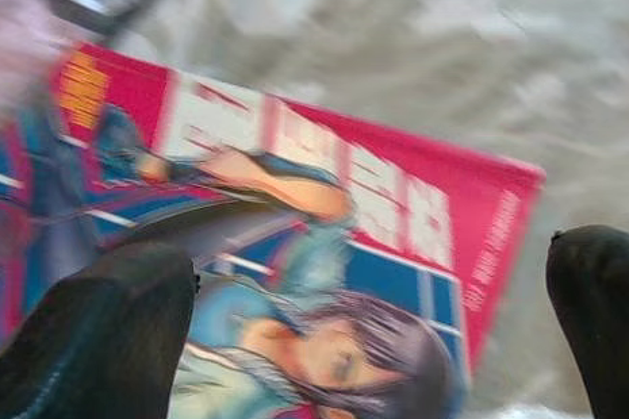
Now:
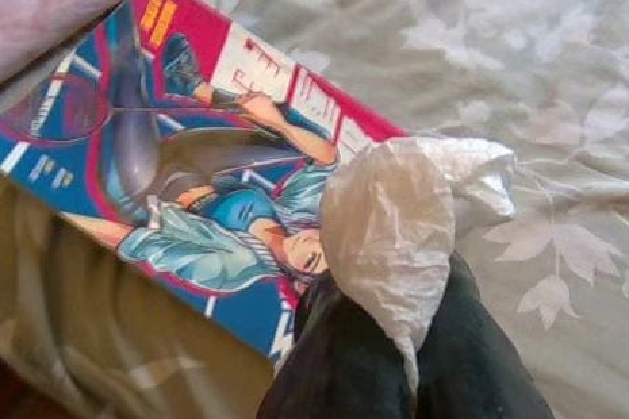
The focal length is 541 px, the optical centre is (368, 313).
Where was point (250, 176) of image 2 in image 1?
[231, 263]
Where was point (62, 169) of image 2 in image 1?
out of view
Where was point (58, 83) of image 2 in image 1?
out of view
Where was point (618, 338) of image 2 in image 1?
out of view
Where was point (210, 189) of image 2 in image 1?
hidden
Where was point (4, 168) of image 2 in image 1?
out of view
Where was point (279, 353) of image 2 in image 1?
out of view
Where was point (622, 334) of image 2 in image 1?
out of view
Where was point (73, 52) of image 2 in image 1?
out of view
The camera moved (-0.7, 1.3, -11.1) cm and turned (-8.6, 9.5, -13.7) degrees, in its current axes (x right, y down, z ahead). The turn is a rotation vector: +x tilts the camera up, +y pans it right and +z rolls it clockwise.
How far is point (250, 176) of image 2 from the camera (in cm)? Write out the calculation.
In image 1: (231, 263)
Lens distortion: small
With the camera's turn undone = (231, 263) rotated by (8.6, -9.5, 13.7) degrees = (153, 129)
Shift in x = 153 - 250 = -97 px
Pixels from centre = 153 - 368 = -215 px
Depth = (focal length * move right - pixels from centre * move ahead) / shift = (541 * (-0.7) - (-215) * (-11.1)) / (-97) = (-378.7 - 2386.5) / (-97) = -2765.2 / (-97) = 28.5 cm
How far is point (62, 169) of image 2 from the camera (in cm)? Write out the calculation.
In image 1: out of view, so can't triangulate
Depth: about 26.4 cm
